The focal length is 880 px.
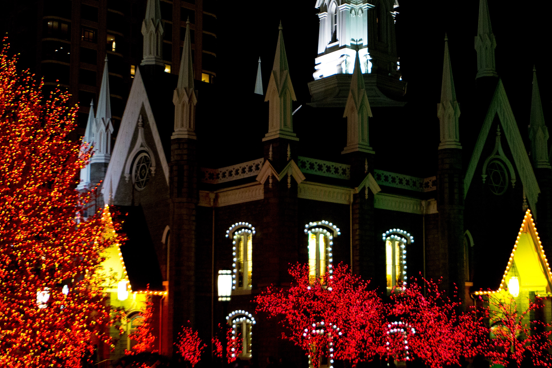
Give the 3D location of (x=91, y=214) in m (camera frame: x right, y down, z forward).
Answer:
(-10.62, 1.73, 50.74)

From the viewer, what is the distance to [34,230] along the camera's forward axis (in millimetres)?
24497

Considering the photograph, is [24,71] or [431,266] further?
[431,266]

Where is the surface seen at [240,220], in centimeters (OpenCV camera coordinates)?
(-164, 165, 4026)

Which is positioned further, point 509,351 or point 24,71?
point 509,351

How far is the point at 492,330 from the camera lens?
144ft

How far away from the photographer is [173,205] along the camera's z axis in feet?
132

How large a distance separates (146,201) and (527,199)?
67.4 feet

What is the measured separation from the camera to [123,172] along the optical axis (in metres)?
47.1

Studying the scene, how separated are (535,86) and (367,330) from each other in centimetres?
2026

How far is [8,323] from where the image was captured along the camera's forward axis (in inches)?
926

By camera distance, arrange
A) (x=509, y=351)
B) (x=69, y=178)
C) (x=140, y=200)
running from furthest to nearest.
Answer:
(x=140, y=200)
(x=509, y=351)
(x=69, y=178)

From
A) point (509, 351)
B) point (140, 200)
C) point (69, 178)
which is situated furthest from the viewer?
point (140, 200)

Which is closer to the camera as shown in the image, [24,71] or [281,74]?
[24,71]

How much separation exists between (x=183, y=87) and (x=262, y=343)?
12.3m

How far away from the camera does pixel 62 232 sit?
25.3 meters

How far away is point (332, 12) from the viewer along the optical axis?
55150mm

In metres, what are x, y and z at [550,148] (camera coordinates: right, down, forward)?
(16.19, -2.06, 51.67)

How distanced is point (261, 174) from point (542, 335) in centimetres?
1477

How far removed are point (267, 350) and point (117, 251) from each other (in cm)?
978

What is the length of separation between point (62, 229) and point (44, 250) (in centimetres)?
95

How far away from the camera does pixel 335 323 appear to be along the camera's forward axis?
1486 inches

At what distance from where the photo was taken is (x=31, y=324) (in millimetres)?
23551
